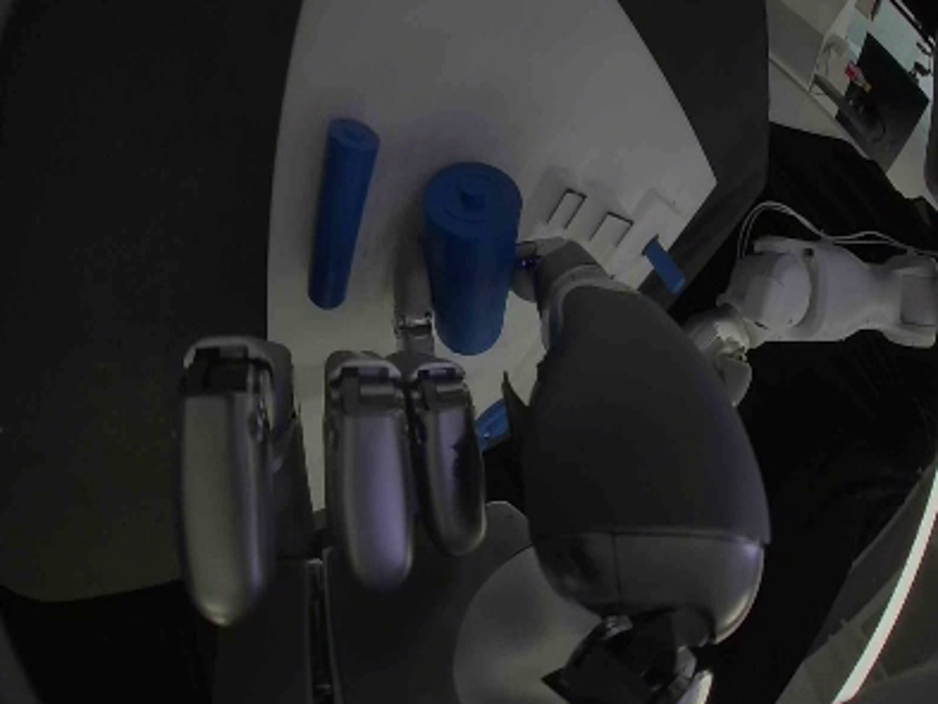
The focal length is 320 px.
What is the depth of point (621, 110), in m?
0.14
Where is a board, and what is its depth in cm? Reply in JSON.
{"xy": [473, 10], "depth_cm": 7.6}
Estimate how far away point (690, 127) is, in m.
0.19
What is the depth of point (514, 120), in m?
0.11
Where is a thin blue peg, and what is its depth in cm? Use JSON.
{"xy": [344, 208], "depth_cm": 8.0}
